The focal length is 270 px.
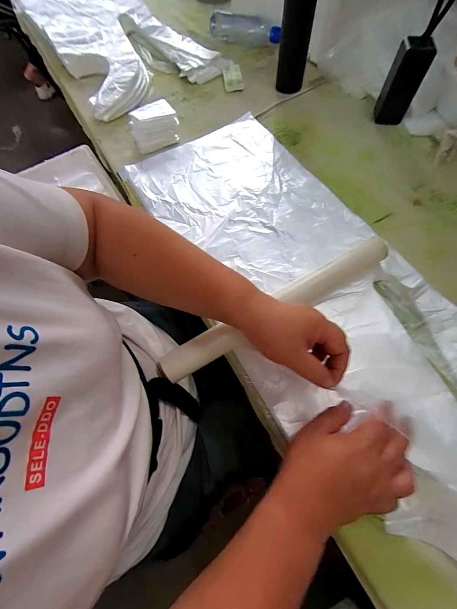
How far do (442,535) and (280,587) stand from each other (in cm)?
20.1

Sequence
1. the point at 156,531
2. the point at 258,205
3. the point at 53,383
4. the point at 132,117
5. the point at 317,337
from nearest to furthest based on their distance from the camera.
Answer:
1. the point at 53,383
2. the point at 317,337
3. the point at 156,531
4. the point at 258,205
5. the point at 132,117

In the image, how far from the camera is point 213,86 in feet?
2.292

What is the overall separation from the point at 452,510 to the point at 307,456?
17.4cm

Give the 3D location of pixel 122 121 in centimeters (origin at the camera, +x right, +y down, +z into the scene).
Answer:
(-24.6, -42.5, 62.5)

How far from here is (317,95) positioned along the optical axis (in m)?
0.651

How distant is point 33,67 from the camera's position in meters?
1.703

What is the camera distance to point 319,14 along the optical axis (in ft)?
1.954

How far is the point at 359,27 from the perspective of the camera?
0.596 metres

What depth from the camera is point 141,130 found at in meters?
0.547

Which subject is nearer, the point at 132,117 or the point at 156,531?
the point at 156,531

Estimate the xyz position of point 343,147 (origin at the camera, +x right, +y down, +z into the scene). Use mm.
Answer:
(236, -322, 555)

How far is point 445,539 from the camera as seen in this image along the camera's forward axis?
282mm

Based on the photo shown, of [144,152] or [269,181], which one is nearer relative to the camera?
[269,181]

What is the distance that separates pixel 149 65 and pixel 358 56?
0.551 meters

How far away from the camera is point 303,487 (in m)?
0.246

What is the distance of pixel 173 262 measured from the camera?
0.951 ft

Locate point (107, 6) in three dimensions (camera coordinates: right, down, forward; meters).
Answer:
(-0.379, -0.932, 0.844)

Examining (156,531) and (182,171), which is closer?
(156,531)

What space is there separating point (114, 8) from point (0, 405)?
47.28 inches

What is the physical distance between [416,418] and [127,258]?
387mm

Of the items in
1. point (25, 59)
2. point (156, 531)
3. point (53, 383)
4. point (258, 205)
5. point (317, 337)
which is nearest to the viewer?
point (53, 383)

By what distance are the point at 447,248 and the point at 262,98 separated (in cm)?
52.5
